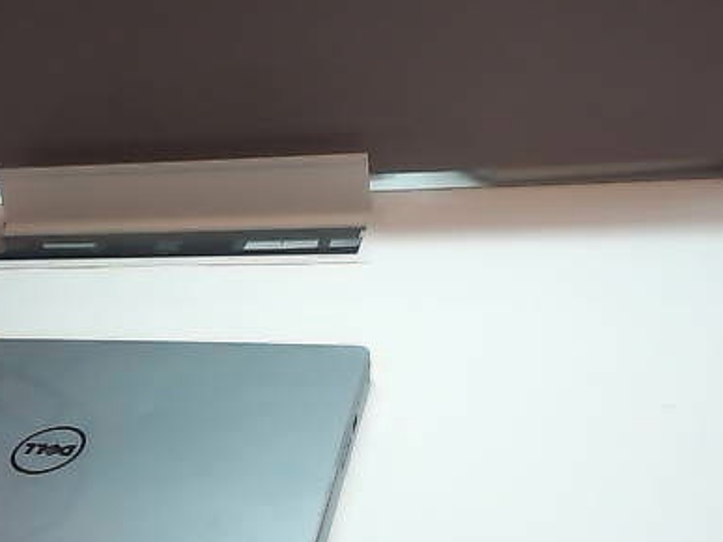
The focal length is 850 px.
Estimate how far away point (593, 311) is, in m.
0.573
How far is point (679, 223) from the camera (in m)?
0.676
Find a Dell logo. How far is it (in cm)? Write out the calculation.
Pixel: (47, 451)
Edge pixels: (10, 462), (84, 438)
Apparent size = sqrt((84 - 10)^2 + (462 - 438)^2) = 78 px
Real size ≈ 4.0 cm
Distance = focal length * real size / apparent size = 850 * 4.0 / 78 = 43.6 cm
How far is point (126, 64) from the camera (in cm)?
77.9
